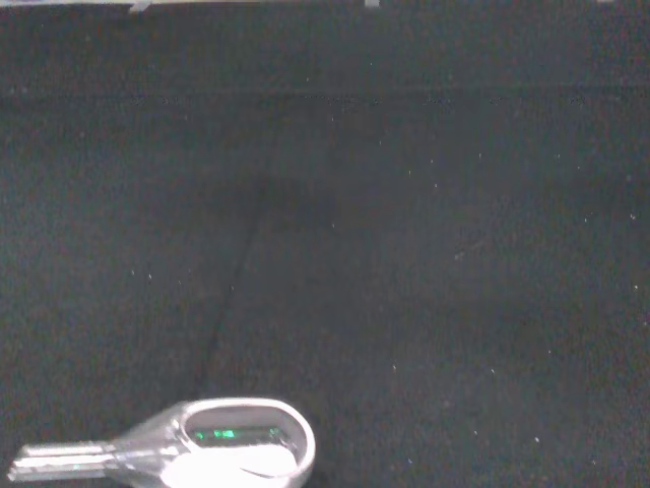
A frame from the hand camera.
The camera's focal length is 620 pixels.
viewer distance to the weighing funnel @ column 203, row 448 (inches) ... 9
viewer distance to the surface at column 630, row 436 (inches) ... 9
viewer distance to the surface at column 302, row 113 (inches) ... 20
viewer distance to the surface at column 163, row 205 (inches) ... 15
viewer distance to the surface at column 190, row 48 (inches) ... 26
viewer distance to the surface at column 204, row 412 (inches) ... 10
